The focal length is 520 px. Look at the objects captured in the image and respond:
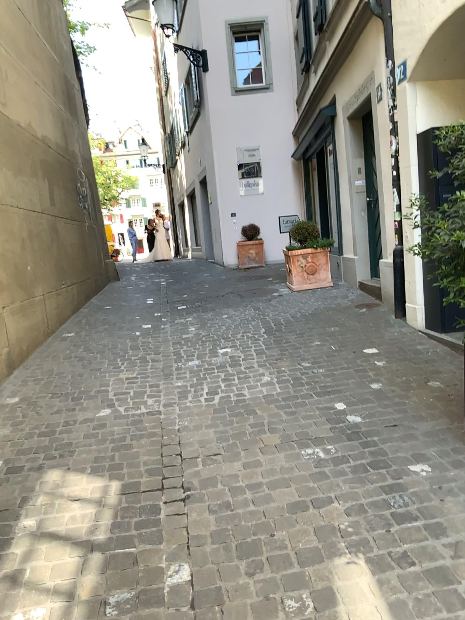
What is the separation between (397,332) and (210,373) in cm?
175

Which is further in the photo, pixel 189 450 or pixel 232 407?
pixel 232 407

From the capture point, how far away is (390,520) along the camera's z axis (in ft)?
6.84

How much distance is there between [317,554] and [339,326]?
3200mm

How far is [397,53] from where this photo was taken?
4.43 meters

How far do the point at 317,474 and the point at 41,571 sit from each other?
1.26 meters

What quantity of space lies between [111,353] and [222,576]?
3.17m

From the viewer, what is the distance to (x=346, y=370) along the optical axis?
3803 millimetres

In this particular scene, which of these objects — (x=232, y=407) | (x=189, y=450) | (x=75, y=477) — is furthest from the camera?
(x=232, y=407)

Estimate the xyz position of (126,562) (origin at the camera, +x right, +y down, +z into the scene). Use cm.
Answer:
(-42, 99, 202)

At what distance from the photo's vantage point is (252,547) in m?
2.04

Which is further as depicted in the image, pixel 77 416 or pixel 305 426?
pixel 77 416

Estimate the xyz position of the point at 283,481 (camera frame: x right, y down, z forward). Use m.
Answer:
(0.24, 0.83, 2.45)

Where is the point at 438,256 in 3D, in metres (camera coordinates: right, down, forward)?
(0.95, -0.24, 2.39)

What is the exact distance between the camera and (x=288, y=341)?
4680 millimetres

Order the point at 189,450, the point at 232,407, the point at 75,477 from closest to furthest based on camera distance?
the point at 75,477
the point at 189,450
the point at 232,407

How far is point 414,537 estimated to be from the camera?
77.6 inches

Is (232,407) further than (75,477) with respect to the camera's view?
Yes

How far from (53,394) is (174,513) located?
1.89 m

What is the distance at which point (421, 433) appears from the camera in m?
2.74

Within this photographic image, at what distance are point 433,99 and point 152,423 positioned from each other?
354 centimetres

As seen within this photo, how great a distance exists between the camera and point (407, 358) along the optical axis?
3.91 metres

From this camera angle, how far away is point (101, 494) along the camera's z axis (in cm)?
248
